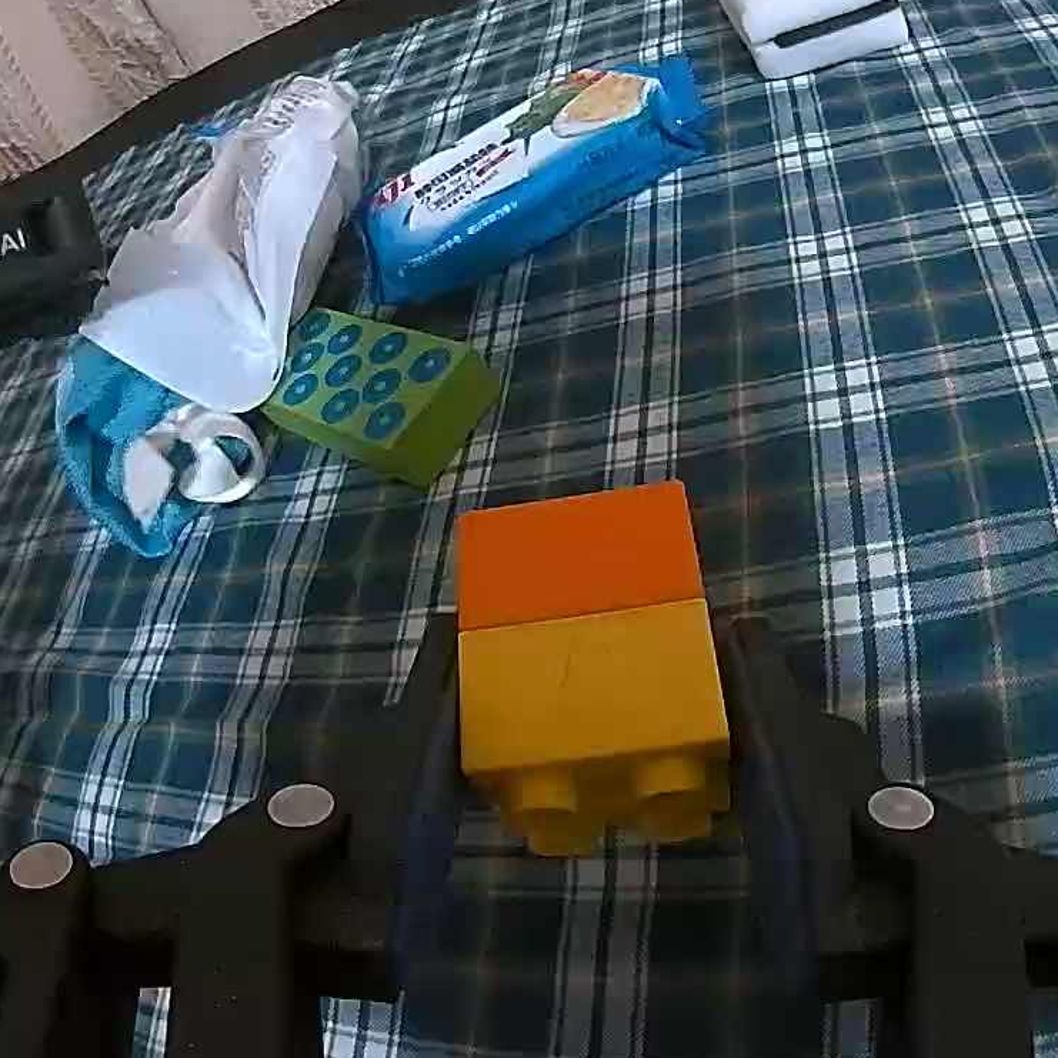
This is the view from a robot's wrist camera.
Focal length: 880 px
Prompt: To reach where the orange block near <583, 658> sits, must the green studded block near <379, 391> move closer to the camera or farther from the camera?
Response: closer

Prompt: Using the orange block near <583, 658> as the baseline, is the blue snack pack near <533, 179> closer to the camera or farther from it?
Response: farther

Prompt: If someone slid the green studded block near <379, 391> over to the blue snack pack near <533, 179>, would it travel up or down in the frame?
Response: up

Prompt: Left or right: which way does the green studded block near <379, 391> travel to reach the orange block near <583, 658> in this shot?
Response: right

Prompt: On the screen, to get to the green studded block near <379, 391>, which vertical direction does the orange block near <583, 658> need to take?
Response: up

